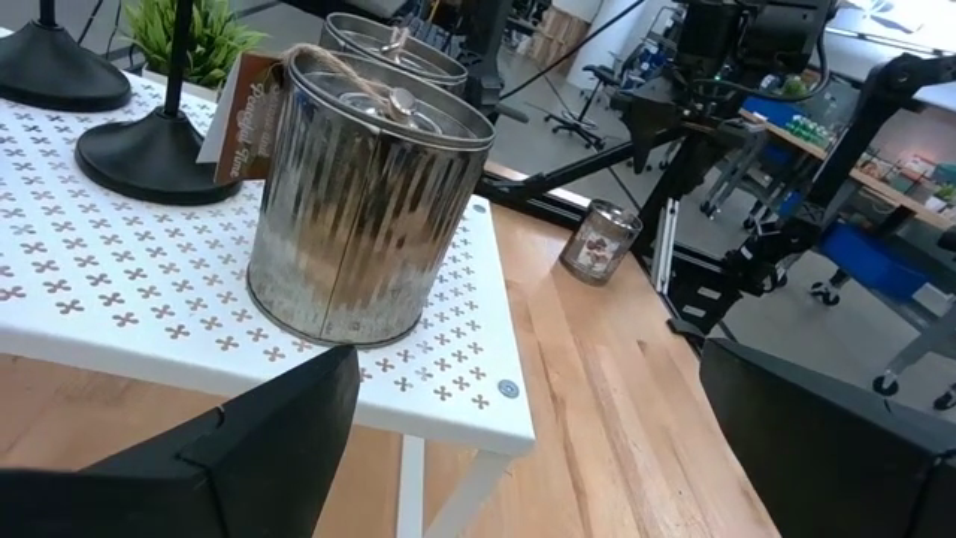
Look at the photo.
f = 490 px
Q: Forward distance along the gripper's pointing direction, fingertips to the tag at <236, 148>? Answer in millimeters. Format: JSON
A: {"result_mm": 87}
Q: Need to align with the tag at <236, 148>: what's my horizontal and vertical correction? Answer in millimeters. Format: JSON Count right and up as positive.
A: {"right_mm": -102, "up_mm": 38}
